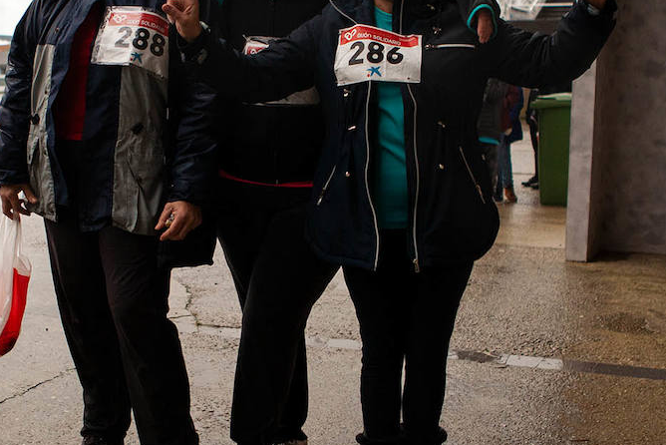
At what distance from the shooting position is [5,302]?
3.32 m

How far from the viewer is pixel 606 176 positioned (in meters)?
7.46

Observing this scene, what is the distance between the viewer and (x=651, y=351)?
4891 mm

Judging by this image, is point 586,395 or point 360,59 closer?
point 360,59

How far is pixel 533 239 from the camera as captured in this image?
834 cm

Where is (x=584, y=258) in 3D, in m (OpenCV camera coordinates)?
(1.81, 0.26, 7.16)

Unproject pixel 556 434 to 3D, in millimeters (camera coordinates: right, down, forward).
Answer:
(841, 798, 3775)

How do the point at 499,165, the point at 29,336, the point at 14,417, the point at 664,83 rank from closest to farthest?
the point at 14,417 → the point at 29,336 → the point at 664,83 → the point at 499,165

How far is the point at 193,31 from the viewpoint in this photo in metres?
2.81

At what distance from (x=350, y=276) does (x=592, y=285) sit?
381 centimetres

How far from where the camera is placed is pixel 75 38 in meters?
3.07

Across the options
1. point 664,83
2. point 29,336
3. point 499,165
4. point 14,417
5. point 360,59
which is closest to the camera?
point 360,59

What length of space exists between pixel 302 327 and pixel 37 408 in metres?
1.42

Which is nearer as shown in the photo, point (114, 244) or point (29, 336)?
point (114, 244)

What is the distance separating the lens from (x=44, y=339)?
498cm

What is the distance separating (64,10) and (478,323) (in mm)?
3142

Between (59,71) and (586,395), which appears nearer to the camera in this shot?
(59,71)

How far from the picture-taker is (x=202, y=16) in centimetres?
302

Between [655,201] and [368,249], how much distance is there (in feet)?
16.9

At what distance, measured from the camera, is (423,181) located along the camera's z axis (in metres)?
2.80

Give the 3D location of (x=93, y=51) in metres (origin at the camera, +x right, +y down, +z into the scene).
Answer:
(-0.78, -0.56, 3.08)

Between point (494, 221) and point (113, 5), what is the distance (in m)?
1.41

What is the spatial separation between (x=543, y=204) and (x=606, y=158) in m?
3.42
